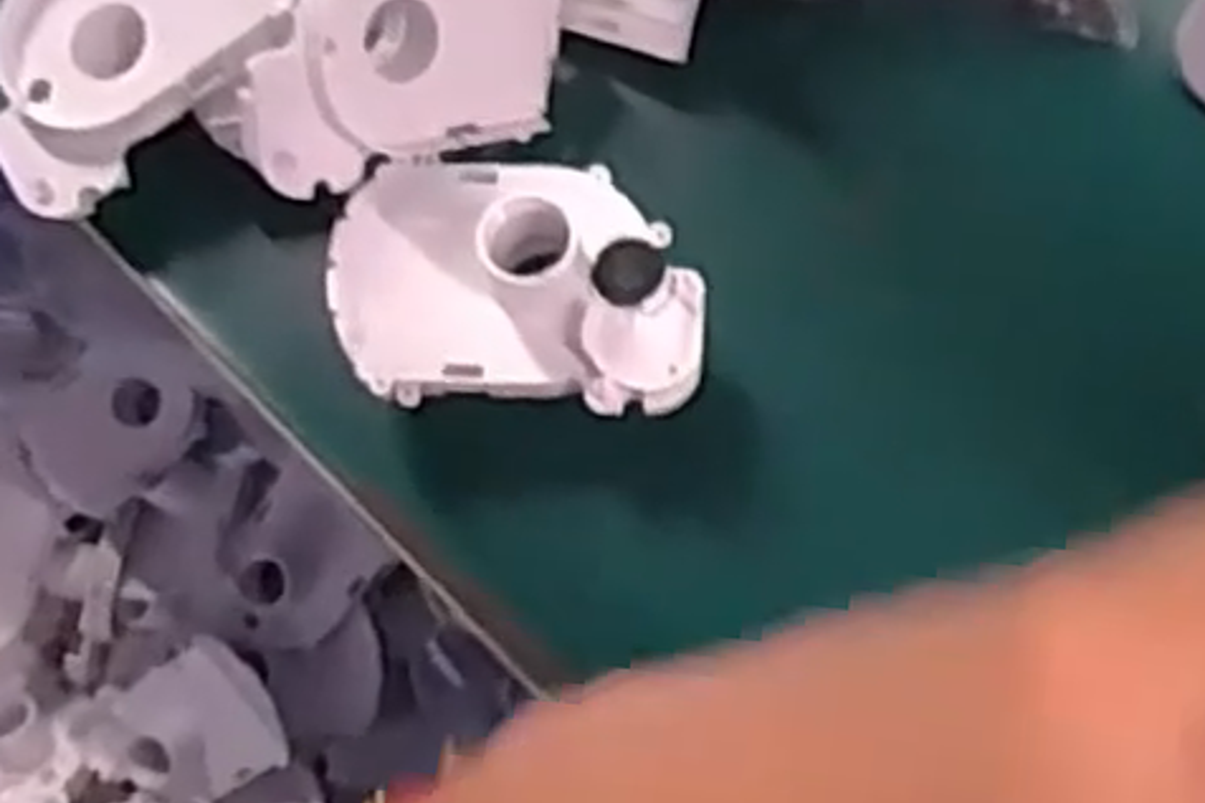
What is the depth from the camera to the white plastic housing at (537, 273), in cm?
44.1
